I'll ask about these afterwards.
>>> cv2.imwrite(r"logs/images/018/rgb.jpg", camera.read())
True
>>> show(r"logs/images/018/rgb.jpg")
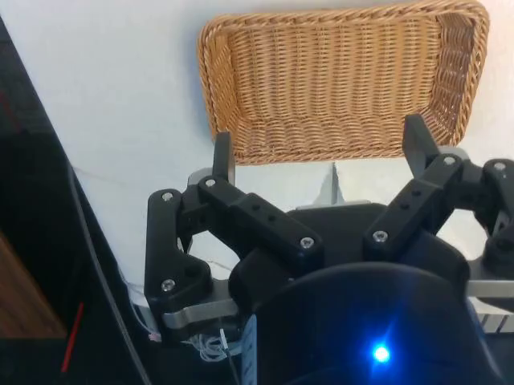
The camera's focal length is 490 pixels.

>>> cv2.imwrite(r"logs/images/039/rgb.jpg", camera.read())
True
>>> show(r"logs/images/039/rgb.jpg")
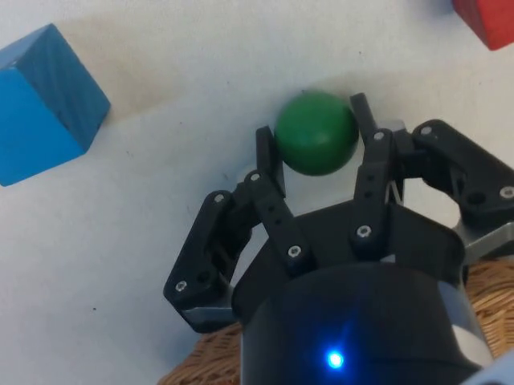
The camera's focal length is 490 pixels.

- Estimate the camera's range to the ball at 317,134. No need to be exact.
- 230 millimetres.
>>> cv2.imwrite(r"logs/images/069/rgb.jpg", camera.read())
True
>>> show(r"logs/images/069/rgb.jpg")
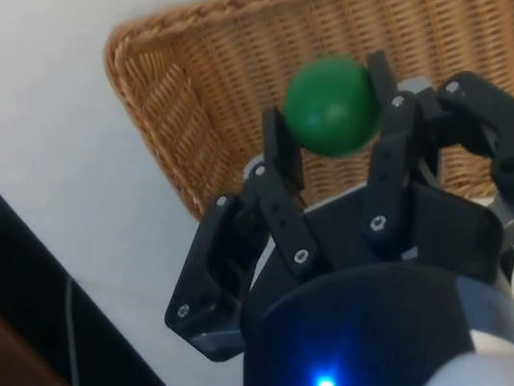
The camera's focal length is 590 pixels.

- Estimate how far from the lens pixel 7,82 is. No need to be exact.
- 488 millimetres.
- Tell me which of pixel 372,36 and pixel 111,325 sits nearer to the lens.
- Pixel 372,36.
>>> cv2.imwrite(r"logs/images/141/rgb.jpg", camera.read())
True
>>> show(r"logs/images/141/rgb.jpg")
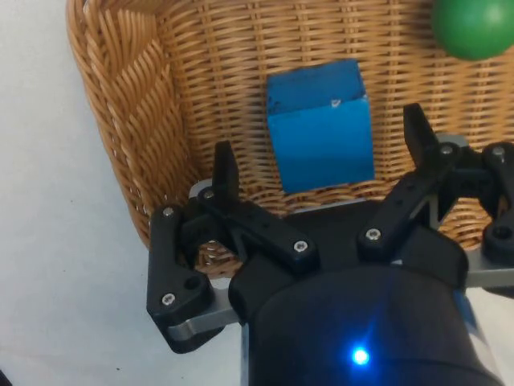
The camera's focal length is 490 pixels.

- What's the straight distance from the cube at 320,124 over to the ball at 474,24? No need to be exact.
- 82 millimetres.
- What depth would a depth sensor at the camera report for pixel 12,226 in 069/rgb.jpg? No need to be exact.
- 739 millimetres.
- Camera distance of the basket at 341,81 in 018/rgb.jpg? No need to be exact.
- 585 millimetres.
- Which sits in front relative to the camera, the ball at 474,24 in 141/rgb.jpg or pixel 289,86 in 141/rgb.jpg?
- The ball at 474,24 in 141/rgb.jpg.
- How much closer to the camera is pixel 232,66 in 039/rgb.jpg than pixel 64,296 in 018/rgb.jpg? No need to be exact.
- 920 millimetres.
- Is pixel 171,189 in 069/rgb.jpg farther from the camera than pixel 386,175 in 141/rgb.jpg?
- Yes.
